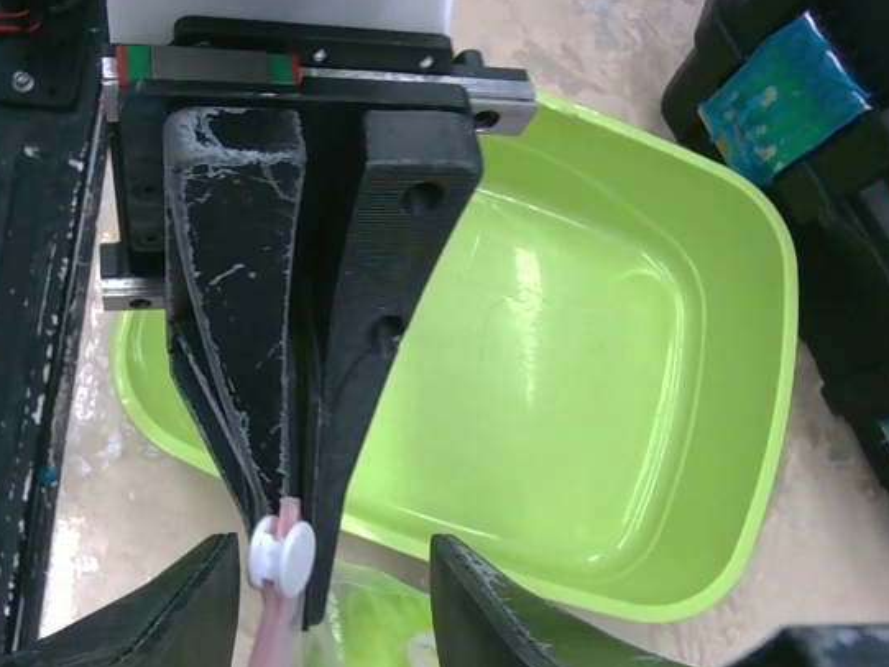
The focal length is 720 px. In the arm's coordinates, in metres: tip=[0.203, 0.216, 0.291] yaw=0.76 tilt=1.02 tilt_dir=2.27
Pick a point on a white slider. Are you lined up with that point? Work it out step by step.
White slider: pixel (281, 557)
Going straight down, the gripper lands at: (327, 549)
Offset right in the picture ≈ -0.010 m
Offset up in the picture ≈ -0.002 m
Picture right, in the arm's axes = (cos(yaw), sin(yaw)) = (cos(0.76), sin(0.76)) = (0.725, 0.689)
Picture up, in the arm's axes = (-sin(yaw), cos(yaw)) = (-0.689, 0.725)
Move = offset right · picture right + offset up · picture up = -0.010 · (0.725, 0.689) + (-0.002) · (-0.689, 0.725) = (-0.006, -0.008) m
Goal = tip + move = (0.203, 0.216) + (-0.006, -0.008) = (0.197, 0.208) m
Length of the move = √((-0.006)² + (-0.008)²) = 0.010 m
Lined up (within 0.02 m)? 0.010 < 0.02, so yes
